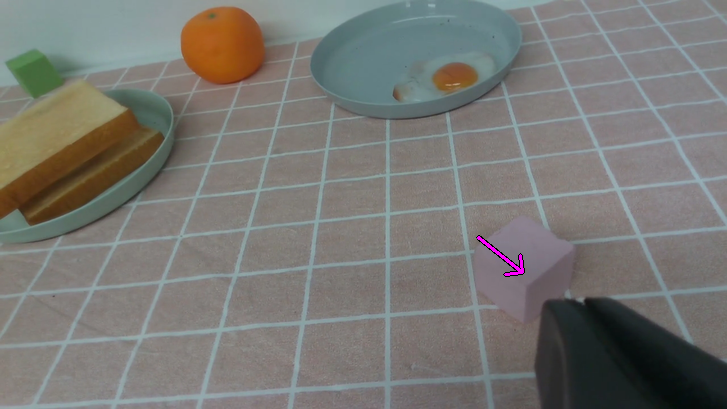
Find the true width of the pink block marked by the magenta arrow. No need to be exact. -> 5 cm
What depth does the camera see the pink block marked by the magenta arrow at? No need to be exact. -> 25 cm
